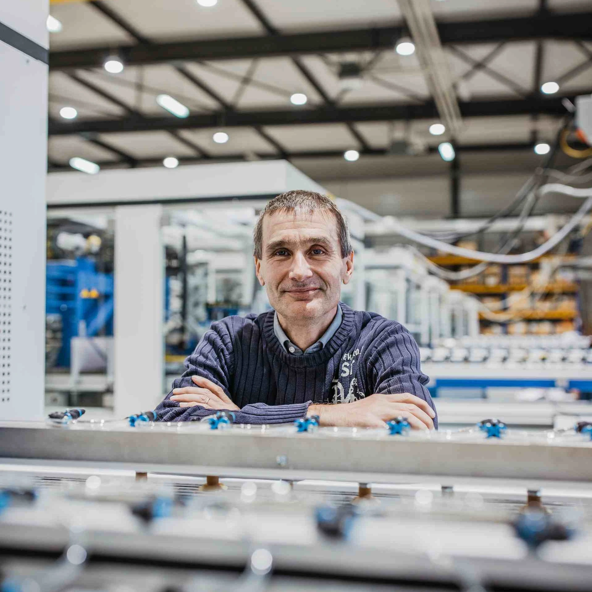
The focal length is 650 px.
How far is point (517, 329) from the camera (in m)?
11.852
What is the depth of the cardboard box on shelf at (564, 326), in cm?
1156.2
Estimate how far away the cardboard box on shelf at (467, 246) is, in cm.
1214.1
